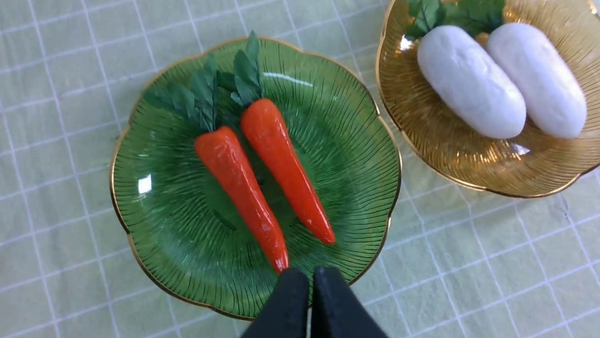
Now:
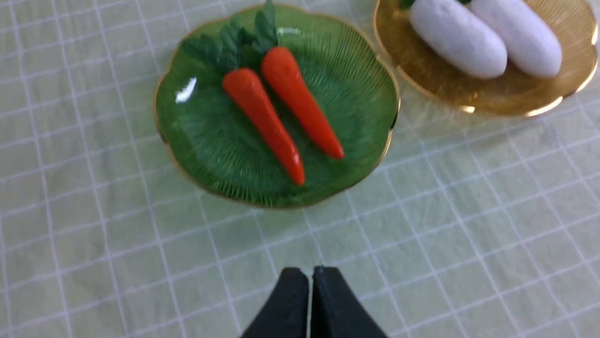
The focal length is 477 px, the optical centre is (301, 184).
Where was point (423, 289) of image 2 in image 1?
out of view
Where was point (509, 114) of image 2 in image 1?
[522, 194]
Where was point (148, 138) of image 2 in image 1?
[105, 210]
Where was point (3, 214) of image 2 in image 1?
out of view
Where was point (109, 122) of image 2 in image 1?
[57, 191]
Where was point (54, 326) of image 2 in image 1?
out of view
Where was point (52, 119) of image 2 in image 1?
out of view
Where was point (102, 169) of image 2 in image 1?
[50, 252]
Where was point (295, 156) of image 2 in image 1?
[278, 244]
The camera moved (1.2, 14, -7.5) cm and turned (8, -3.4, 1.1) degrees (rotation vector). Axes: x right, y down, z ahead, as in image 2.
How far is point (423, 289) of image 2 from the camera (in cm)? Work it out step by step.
In image 1: out of view, so can't triangulate
Depth by eye ≈ 45.7 cm
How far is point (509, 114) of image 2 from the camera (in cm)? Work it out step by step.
In image 1: (522, 194)
Lens distortion: small
Without the rotation = (522, 194) rotated by (-8, 3.4, -1.1) degrees = (561, 258)
Shift in y = 258 − 114 = 144 px
Pixels from centre = 258 − 184 = 74 px
Depth = (focal length × move down − pixels from centre × move ahead) / shift = (477 × 14 − 74 × (-7.5)) / 144 = (6678 − (-555)) / 144 = 7233 / 144 = 50.2 cm
